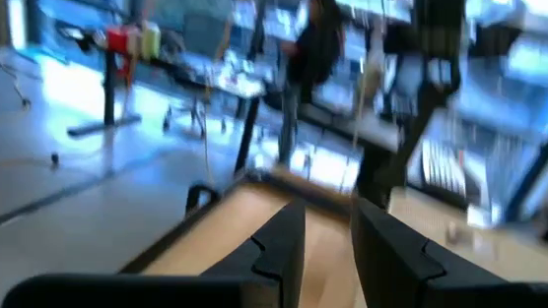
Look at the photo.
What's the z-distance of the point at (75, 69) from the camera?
Roughly 436.1 cm.
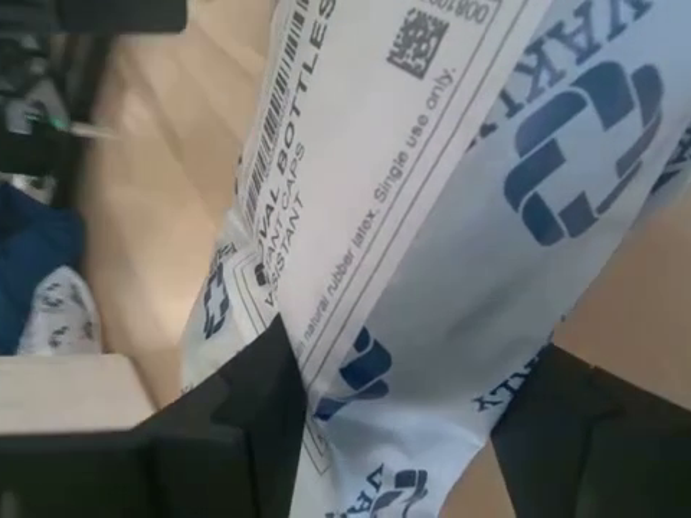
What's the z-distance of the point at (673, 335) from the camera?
Roughly 11.9 cm.
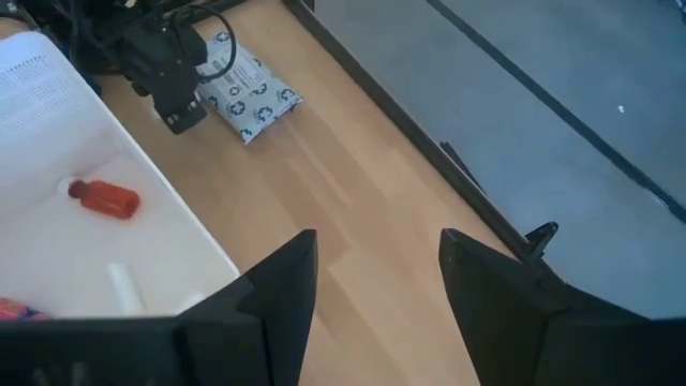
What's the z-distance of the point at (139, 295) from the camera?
Roughly 45.7 cm.
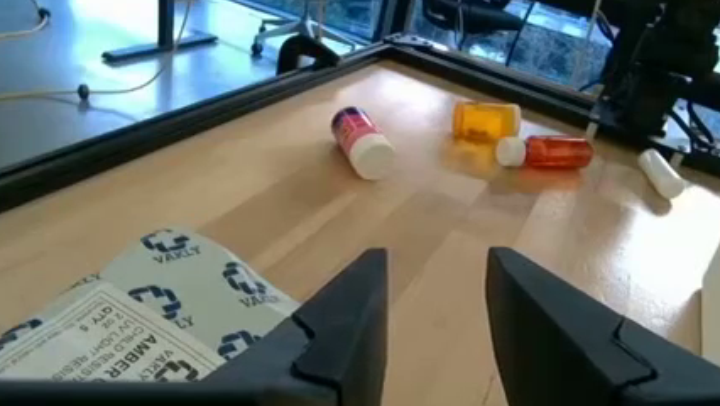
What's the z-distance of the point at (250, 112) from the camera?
Roughly 57.0 cm.
